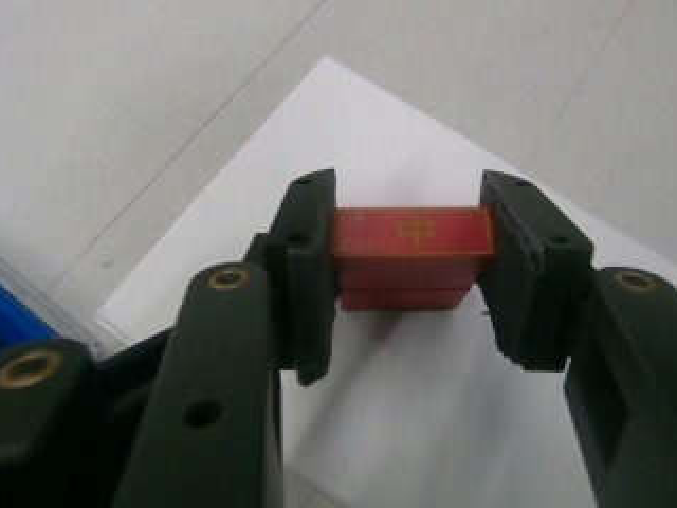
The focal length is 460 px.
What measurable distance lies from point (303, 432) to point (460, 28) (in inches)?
5.58

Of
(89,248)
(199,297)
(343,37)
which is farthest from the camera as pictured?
(343,37)

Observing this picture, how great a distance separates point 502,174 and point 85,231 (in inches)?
4.63

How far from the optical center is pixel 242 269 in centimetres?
8.1

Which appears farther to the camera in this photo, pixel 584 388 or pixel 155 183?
pixel 155 183

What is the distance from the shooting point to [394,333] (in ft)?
0.41

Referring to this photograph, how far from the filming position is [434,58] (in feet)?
0.51

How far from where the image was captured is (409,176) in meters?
0.14

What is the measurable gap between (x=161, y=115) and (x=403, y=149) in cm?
7.8

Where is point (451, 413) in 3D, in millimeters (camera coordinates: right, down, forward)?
(30, 42, 119)

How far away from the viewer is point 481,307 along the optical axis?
12.7 centimetres

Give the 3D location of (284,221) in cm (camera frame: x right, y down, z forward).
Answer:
(-1.0, -0.6, 9.0)

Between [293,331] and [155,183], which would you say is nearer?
[293,331]

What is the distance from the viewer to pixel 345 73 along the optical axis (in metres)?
0.15

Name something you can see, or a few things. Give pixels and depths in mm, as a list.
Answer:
- small red block [409, 248]: 99 mm

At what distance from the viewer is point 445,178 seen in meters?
0.14

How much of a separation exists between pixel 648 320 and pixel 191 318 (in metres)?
0.07

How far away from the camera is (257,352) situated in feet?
0.21
